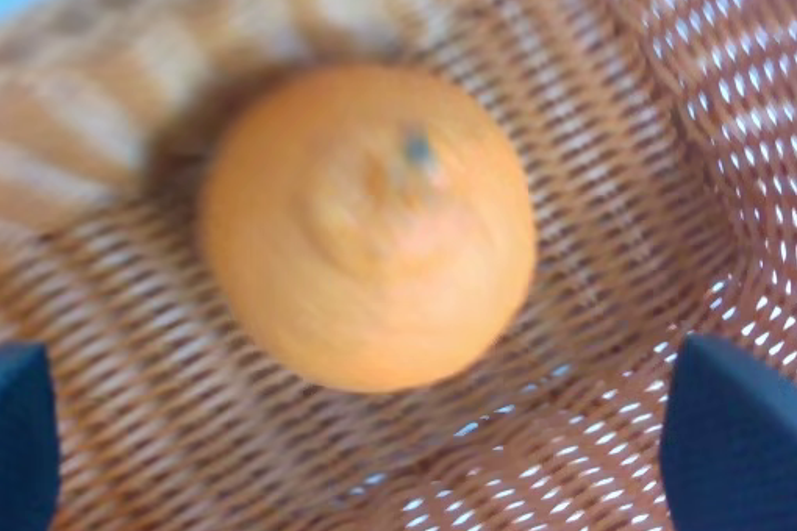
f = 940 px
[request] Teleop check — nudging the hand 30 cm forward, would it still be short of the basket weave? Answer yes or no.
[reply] No.
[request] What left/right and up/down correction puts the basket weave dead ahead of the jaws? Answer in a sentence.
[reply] Slide 8.2 cm to the right and 0.0 cm up.
